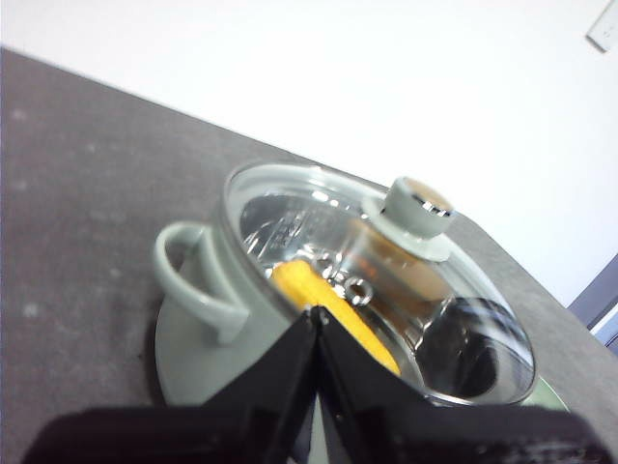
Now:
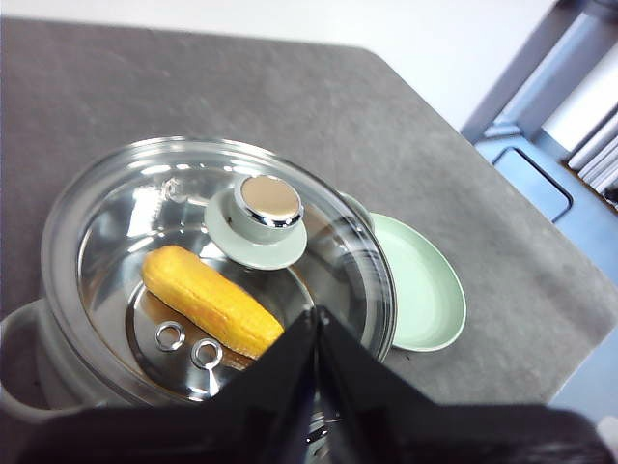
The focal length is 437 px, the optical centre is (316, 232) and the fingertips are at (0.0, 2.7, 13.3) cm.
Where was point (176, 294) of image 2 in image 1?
[299, 298]
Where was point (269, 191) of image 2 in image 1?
[425, 190]
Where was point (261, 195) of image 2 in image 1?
[420, 188]
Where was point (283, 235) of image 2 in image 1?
[434, 228]
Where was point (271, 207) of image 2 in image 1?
[428, 196]
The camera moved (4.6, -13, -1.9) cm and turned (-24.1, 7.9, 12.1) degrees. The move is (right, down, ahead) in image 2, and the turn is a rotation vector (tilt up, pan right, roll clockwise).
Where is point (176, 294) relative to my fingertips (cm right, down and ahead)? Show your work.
Match in image 1: (299, 298)
Lens distortion: small
Corrected for the turn = (299, 298) rotated by (24.1, -7.9, -12.1) degrees = (231, 120)
Shift in y = 120 − 294 = -174 px
Pixels from centre = 120 − 232 = -112 px
Depth = (focal length × move down − pixels from centre × move ahead) ÷ shift = (437 × (-13) − (-112) × (-1.9)) ÷ (-174) = (-5681 − 212.8) ÷ (-174) = -5893.8 ÷ (-174) = 33.9 cm
Right of the camera = (x − centre x) × depth ÷ focal length = (176 − 316) × 33.9 ÷ 437 = -10.9 cm
Down from the camera = (y − centre y) × depth ÷ focal length = (294 − 232) × 33.9 ÷ 437 = 4.8 cm
From the fingertips = (right, down, depth) − fingertips = (-10.9, 4.8, 33.9) − (0.0, 2.7, 13.3) = (-10.9, 2.1, 20.6) cm
Between the fingers? no
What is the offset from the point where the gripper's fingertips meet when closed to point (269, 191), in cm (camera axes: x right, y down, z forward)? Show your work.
Match in image 1: (425, 190)
Lens distortion: small
Corrected for the turn = (425, 190) rotated by (24.1, -7.9, -12.1) degrees = (340, -31)
Shift in y = -31 − 191 = -222 px
Pixels from centre = -31 − 232 = -263 px
Depth = (focal length × move down − pixels from centre × move ahead) ÷ shift = (437 × (-13) − (-263) × (-1.9)) ÷ (-222) = (-5681 − 499.7) ÷ (-222) = -6180.7 ÷ (-222) = 27.8 cm
Right of the camera = (x − centre x) × depth ÷ focal length = (269 − 316) × 27.8 ÷ 437 = -3.0 cm
Down from the camera = (y − centre y) × depth ÷ focal length = (191 − 232) × 27.8 ÷ 437 = -2.6 cm
From the fingertips = (right, down, depth) − fingertips = (-3.0, -2.6, 27.8) − (0.0, 2.7, 13.3) = (-3.0, -5.3, 14.5) cm
Between the fingers? no
